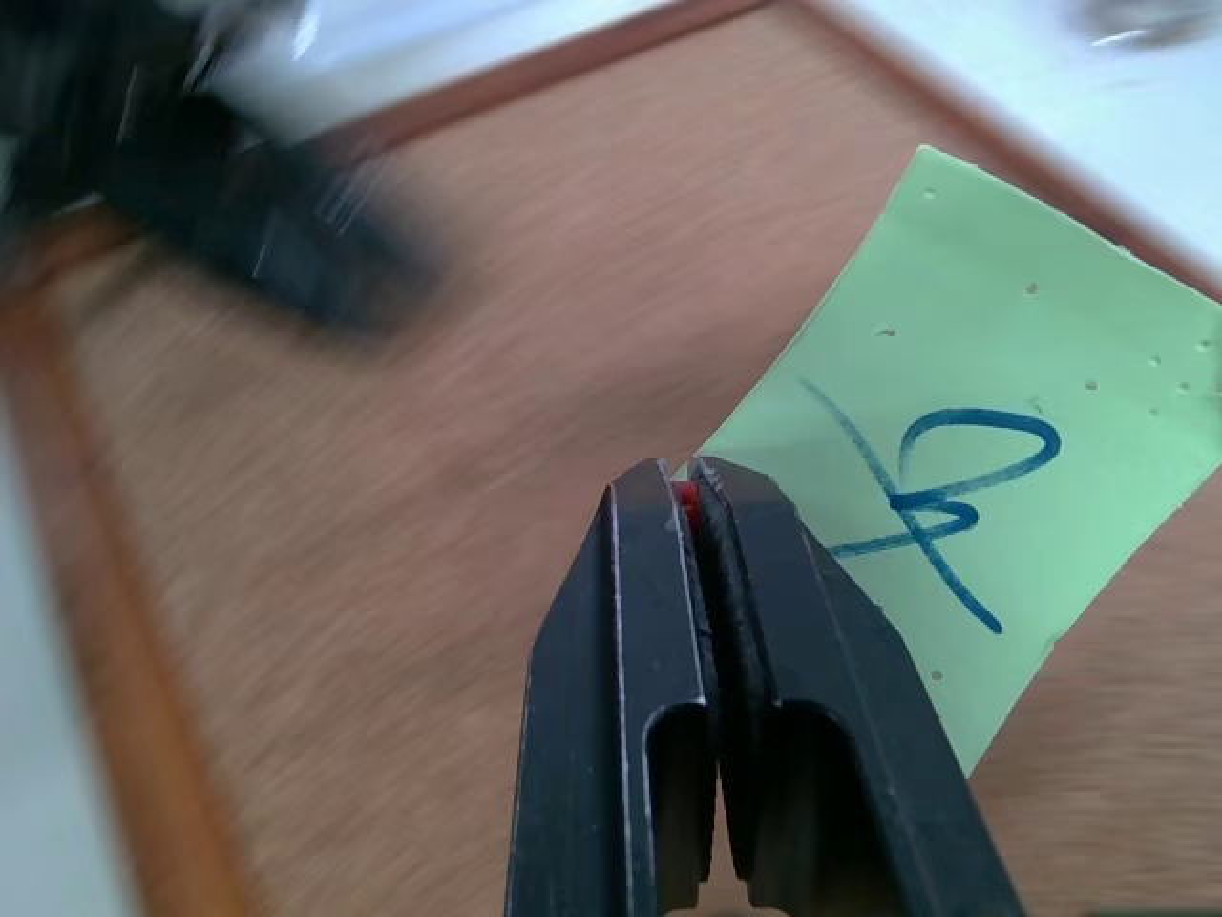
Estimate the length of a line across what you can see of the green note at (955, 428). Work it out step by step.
Real size ≈ 5.7 cm
Edge pixels: (814, 314), (1122, 562)
Apparent size = √((1122 - 814)² + (562 - 314)²) = 395 px
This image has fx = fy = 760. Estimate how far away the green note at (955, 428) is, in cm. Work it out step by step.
Depth = focal length × real size / apparent size = 760 × 5.7 / 395 = 11.0 cm
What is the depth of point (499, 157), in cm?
25.0
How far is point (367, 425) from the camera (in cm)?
18.9
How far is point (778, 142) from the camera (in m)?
0.255
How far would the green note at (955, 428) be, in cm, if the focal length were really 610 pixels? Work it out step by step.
Depth = focal length × real size / apparent size = 610 × 5.7 / 395 = 8.8 cm
